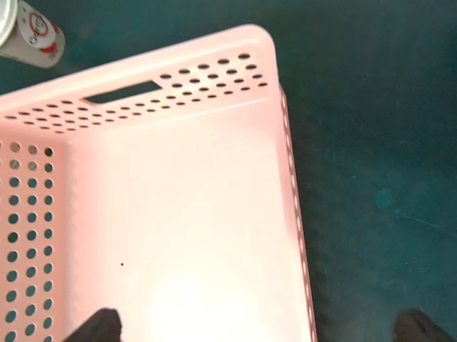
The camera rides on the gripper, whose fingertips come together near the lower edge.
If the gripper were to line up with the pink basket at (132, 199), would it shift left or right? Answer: Left
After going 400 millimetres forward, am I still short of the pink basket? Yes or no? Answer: No
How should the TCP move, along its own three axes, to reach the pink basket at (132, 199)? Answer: 117 millimetres left, 78 millimetres down, 182 millimetres forward
